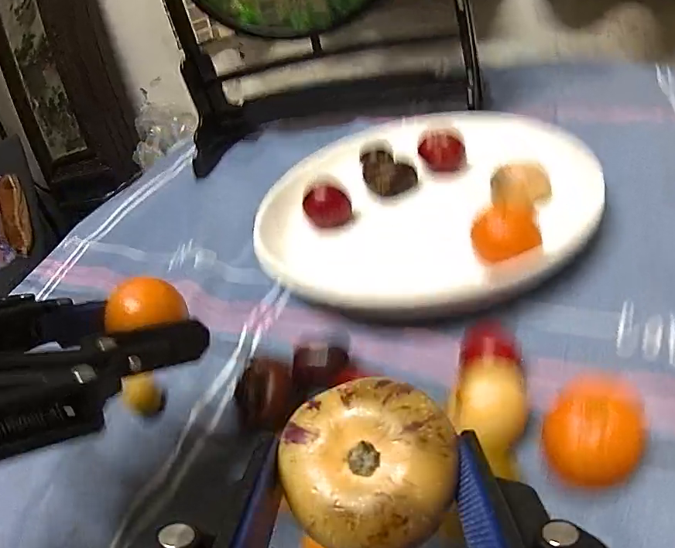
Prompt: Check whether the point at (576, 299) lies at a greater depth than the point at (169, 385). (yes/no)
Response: No.

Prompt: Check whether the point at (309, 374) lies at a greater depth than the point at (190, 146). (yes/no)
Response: No.

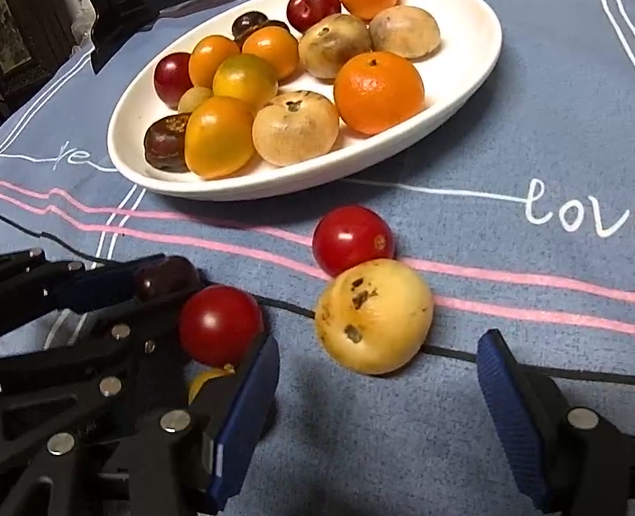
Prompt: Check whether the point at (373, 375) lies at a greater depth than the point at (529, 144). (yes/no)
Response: No.

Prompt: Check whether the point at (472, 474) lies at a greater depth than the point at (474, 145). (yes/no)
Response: No.

